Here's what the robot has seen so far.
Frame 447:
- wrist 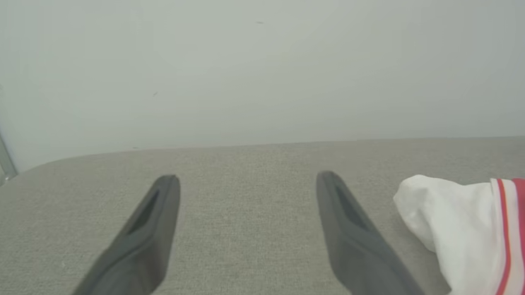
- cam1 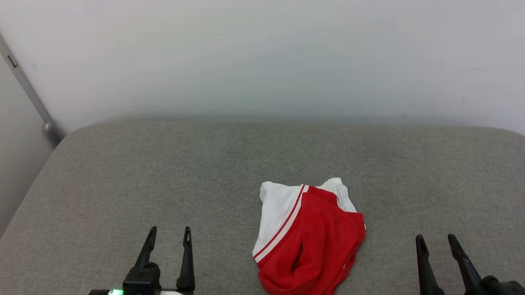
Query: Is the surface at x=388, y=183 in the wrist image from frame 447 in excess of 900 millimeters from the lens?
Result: No.
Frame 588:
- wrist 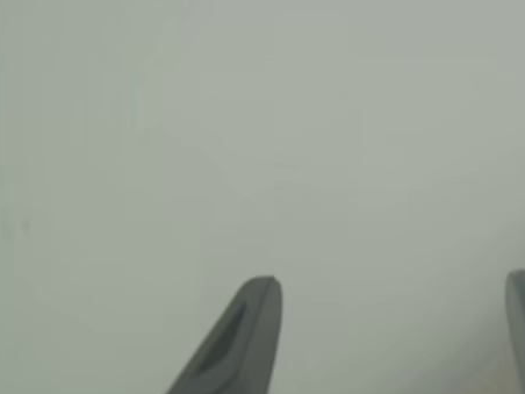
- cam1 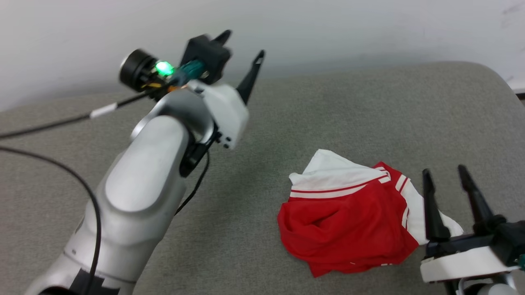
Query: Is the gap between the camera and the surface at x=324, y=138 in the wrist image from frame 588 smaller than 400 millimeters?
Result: No.
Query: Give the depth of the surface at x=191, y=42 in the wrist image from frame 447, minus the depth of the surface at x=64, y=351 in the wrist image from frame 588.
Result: 169 millimeters.
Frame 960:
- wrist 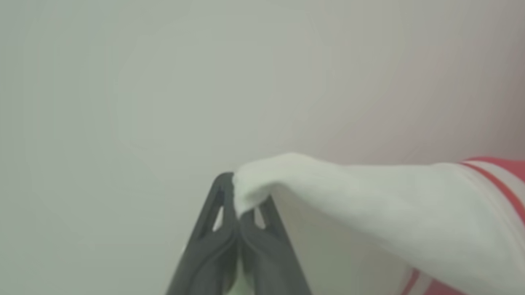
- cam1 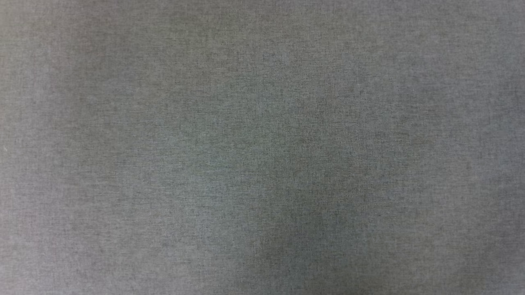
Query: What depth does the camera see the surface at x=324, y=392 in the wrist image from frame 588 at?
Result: Approximately 538 millimeters.
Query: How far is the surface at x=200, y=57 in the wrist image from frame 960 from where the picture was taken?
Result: Approximately 266 millimeters.
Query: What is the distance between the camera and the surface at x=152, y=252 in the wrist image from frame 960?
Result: Approximately 281 millimeters.
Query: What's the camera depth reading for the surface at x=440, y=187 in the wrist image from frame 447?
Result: Approximately 276 millimeters.
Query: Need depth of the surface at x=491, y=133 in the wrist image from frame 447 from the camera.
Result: Approximately 676 millimeters.
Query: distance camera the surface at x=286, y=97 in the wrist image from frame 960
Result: Approximately 283 millimeters.
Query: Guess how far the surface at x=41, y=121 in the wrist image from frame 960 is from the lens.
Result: Approximately 243 millimeters.
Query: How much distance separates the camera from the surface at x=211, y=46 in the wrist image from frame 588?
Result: Approximately 453 millimeters.
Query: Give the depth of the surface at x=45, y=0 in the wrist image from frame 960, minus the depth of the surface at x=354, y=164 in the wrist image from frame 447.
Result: -191 millimeters.
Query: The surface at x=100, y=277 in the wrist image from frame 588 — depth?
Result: Approximately 457 millimeters.
